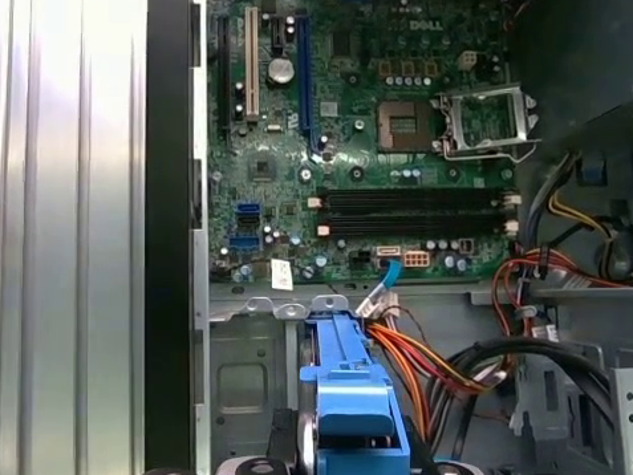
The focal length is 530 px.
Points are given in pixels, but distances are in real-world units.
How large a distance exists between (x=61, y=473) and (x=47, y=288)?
0.134 metres

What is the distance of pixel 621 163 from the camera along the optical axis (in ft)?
1.426

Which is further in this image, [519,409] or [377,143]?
[377,143]

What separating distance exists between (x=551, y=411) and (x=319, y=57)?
30.5cm

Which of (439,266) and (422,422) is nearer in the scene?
(422,422)

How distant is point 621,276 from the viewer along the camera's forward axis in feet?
1.354

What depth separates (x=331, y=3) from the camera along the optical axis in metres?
0.416

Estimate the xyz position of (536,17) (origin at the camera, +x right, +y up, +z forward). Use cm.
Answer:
(16.4, 16.3, 39.0)

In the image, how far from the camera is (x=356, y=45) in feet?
1.359

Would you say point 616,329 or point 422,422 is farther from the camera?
point 422,422

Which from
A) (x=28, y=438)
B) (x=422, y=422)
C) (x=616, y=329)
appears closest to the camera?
(x=616, y=329)

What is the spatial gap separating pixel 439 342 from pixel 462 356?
0.049m

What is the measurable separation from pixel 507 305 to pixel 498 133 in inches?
5.22

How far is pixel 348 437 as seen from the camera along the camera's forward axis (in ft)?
0.396

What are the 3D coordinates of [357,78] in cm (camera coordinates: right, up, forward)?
(3.2, 12.4, 41.1)

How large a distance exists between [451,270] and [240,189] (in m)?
0.170

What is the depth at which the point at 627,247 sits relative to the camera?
419mm

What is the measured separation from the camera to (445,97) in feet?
1.349

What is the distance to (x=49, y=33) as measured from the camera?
406 millimetres

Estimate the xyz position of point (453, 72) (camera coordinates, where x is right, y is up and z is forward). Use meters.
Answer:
(0.109, 0.132, 0.419)

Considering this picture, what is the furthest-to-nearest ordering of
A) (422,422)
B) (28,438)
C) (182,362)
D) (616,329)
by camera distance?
(28,438), (422,422), (616,329), (182,362)

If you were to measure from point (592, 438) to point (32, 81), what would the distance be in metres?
0.494

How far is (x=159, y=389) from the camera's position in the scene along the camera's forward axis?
21.9 centimetres
